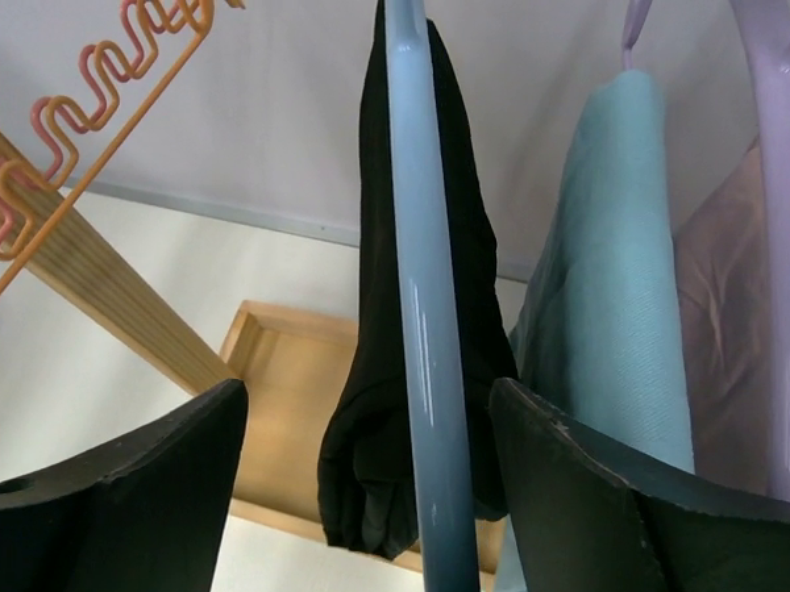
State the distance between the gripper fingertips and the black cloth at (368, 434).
Around 54 millimetres, I'd say.

